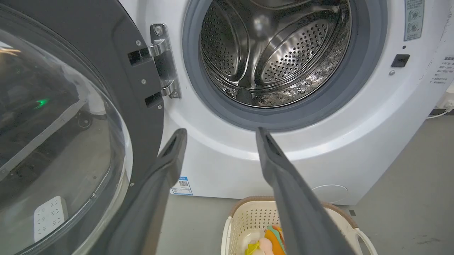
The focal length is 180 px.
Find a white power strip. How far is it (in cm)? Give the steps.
Position in the image: (51, 211)
Opposite edges: (40, 205), (55, 229)
Size in the image = sqrt((55 - 40)^2 + (229 - 205)^2) = 28 px
Physical size ≈ 4.6 cm
Depth = focal length * physical size / size in the image = 180 * 4.6 / 28 = 29.6 cm
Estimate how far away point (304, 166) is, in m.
0.45
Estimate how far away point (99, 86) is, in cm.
25.0
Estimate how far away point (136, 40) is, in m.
0.27
